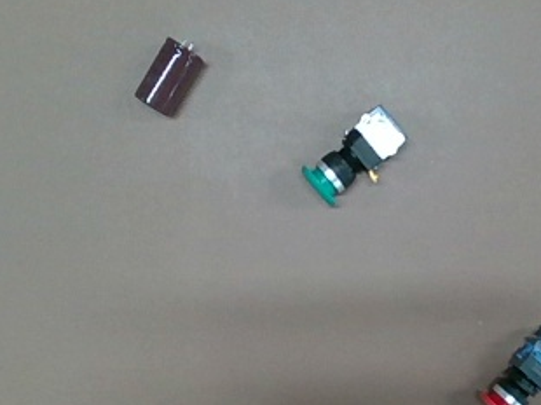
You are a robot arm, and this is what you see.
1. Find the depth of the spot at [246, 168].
Around 21.5 inches
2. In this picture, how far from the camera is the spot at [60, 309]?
Around 22.4 inches
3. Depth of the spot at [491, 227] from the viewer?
Around 20.7 inches
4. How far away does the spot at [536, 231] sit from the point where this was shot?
Around 20.6 inches
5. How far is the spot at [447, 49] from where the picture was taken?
Around 20.7 inches
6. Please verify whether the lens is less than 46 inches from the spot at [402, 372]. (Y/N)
Y
